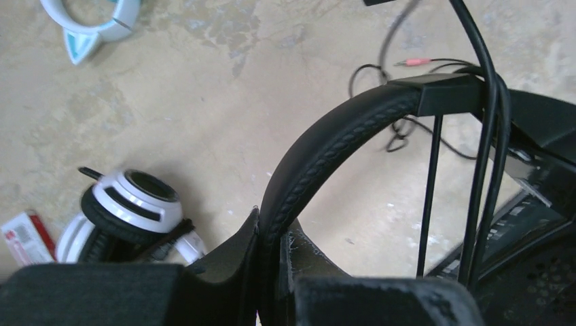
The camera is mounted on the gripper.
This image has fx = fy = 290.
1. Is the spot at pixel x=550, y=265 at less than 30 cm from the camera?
No.
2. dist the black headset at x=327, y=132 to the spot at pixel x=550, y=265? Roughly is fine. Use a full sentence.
The vector from the black headset at x=327, y=132 to the spot at pixel x=550, y=265 has a length of 44 cm.
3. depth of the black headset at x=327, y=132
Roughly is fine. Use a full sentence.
The camera is separated from the black headset at x=327, y=132 by 9 cm.
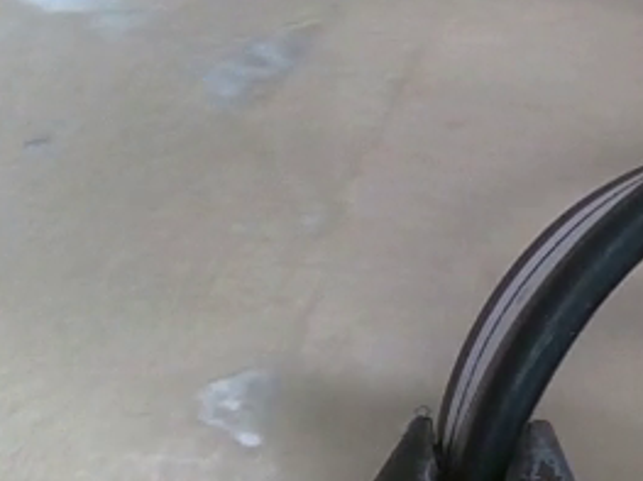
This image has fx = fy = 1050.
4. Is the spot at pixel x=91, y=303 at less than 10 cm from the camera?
No.
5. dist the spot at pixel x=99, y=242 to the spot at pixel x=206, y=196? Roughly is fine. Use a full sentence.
The vector from the spot at pixel x=99, y=242 to the spot at pixel x=206, y=196 has a length of 2 cm.
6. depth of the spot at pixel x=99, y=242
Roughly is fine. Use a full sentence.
The camera is separated from the spot at pixel x=99, y=242 by 22 cm.
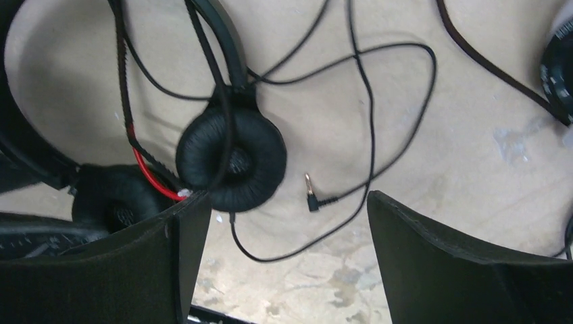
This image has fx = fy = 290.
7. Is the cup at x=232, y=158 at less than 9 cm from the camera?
No.
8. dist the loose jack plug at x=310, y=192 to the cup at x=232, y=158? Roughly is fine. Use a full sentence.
The vector from the loose jack plug at x=310, y=192 to the cup at x=232, y=158 has a length of 7 cm.
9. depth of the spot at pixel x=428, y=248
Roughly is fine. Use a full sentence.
The camera is separated from the spot at pixel x=428, y=248 by 8 cm.
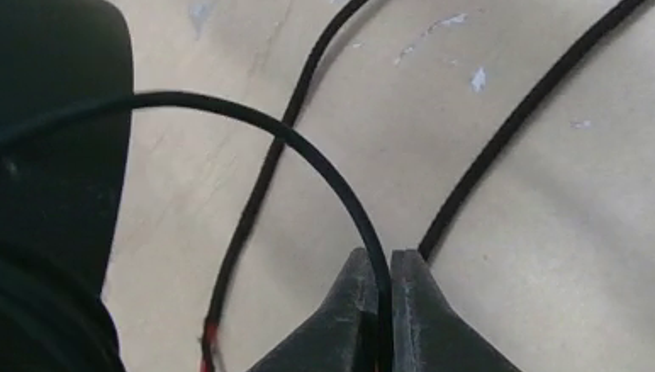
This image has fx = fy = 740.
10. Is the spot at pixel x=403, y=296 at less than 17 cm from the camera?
Yes.
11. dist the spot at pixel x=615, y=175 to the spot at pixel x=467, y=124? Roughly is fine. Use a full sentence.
The vector from the spot at pixel x=615, y=175 to the spot at pixel x=467, y=124 has a length of 5 cm.
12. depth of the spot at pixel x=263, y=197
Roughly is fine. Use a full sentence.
The camera is separated from the spot at pixel x=263, y=197 by 29 cm.
